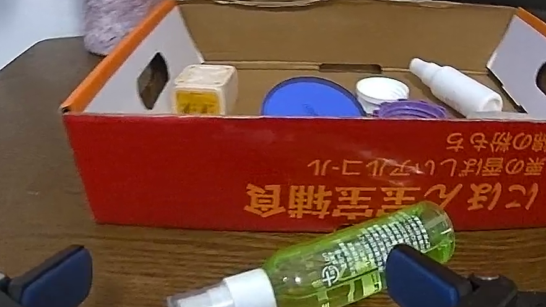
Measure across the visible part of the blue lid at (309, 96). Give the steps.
Real size ≈ 5.8 cm
Edge pixels: (266, 96), (355, 97)
Apparent size = sqrt((355 - 266)^2 + (97 - 96)^2) = 89 px
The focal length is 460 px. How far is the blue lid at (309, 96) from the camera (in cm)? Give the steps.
Depth = focal length * real size / apparent size = 460 * 5.8 / 89 = 30.0 cm
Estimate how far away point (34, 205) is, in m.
0.265
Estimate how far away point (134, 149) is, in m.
0.214
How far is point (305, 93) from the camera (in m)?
0.292
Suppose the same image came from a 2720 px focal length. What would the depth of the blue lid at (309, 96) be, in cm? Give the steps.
Depth = focal length * real size / apparent size = 2720 * 5.8 / 89 = 177.3 cm
